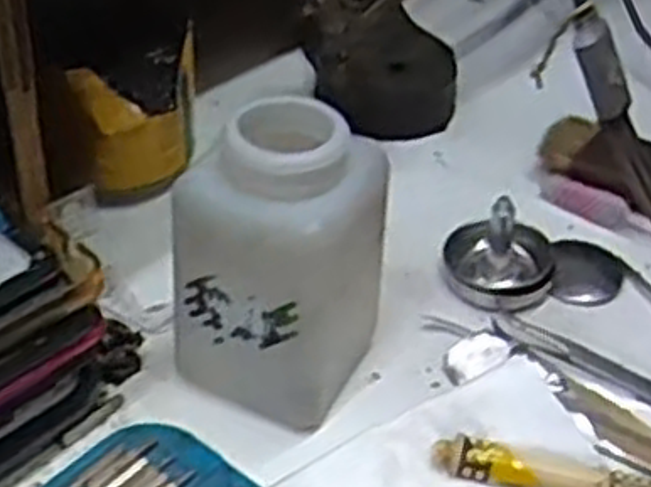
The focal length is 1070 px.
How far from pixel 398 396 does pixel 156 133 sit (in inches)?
5.36

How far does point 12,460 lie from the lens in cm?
32.3

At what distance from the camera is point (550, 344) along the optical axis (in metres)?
0.367

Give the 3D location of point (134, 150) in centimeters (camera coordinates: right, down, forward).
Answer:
(-7.1, -3.4, 40.4)

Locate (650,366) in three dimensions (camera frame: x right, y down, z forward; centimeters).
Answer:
(11.3, 4.3, 37.0)

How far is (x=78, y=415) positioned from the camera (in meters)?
0.335

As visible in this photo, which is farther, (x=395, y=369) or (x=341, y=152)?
(x=395, y=369)

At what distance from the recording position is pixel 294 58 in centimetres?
51.4

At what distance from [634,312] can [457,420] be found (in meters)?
0.099

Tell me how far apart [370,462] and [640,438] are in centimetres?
8.9

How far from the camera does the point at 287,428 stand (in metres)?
0.343

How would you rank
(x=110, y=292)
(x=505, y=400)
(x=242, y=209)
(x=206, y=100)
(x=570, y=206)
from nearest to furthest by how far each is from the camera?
(x=242, y=209) → (x=505, y=400) → (x=110, y=292) → (x=570, y=206) → (x=206, y=100)

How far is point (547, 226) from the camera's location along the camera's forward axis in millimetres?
436

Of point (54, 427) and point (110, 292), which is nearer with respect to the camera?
point (54, 427)

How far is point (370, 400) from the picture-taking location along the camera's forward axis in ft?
1.169

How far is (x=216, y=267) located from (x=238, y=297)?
0.036 ft

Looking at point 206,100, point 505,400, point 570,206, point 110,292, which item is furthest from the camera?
point 206,100

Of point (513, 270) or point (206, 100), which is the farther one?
point (206, 100)

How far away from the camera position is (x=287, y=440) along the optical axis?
0.341 m

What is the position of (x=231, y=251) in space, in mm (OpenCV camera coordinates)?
(-27, 2, 306)

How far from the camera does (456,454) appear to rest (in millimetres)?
324

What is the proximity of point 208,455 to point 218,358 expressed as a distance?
1.19 inches

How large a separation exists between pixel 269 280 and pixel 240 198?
2.5cm
